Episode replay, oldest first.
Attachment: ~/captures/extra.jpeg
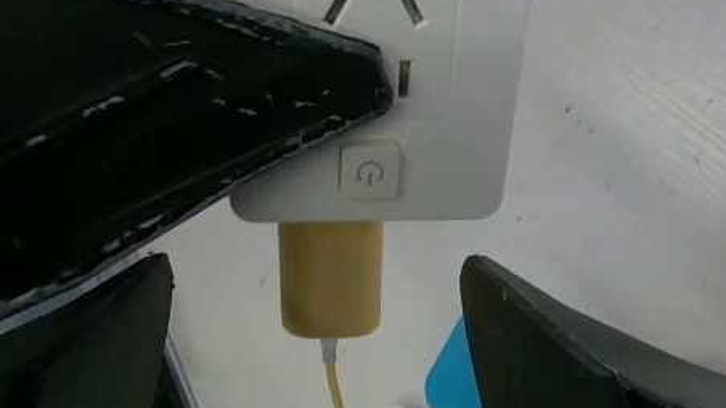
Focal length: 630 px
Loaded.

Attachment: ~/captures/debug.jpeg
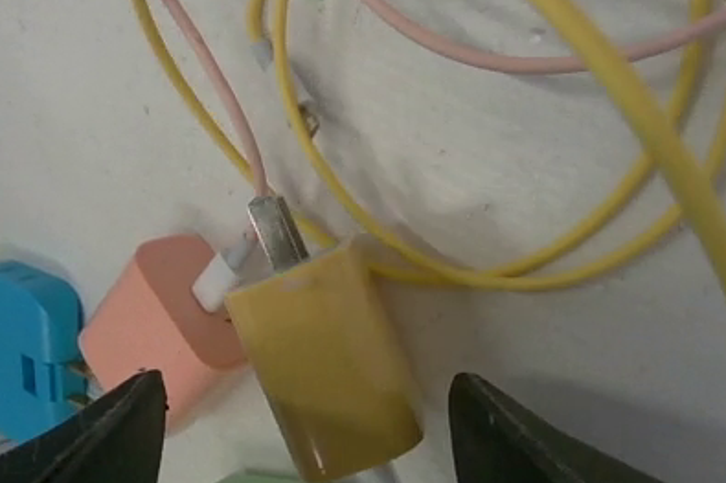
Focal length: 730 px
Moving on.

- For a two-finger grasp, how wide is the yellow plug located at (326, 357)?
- That'd be about 0.028 meters.
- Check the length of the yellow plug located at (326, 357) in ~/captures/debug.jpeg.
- Somewhere around 0.041 meters.
